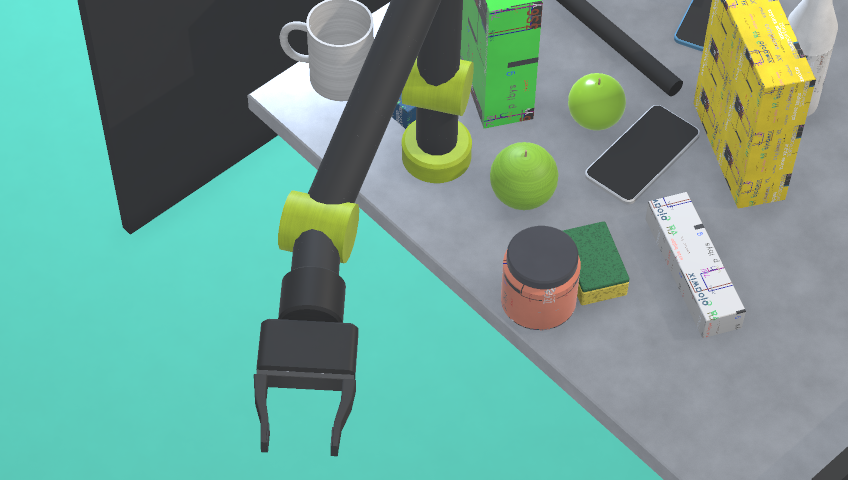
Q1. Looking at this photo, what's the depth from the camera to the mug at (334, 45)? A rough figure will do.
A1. ~2.3 m

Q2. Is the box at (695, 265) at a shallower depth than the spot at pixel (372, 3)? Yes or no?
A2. yes

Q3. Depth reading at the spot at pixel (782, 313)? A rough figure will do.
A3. ~2.2 m

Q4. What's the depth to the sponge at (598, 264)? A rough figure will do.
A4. ~2.2 m

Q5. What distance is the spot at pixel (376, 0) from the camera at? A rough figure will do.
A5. ~3.1 m

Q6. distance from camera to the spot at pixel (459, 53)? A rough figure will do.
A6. ~2.2 m

